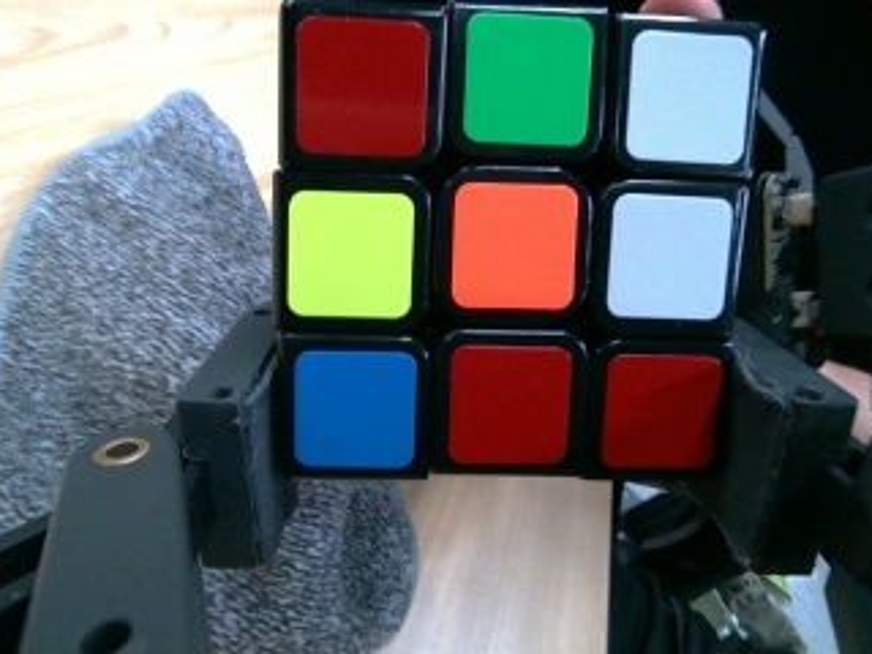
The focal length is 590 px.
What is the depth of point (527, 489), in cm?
27.3
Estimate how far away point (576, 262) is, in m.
0.080
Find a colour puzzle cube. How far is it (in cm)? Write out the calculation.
Location: (513, 178)
Edges: (276, 238), (739, 238)
Size in the image = 739 − 276 = 463 px
True size ≈ 6.3 cm
Distance = focal length × true size ÷ size in the image = 590 × 6.3 ÷ 463 = 8.0 cm
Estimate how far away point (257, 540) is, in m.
0.078
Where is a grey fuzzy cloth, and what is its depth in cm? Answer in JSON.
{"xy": [134, 271], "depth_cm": 18.8}
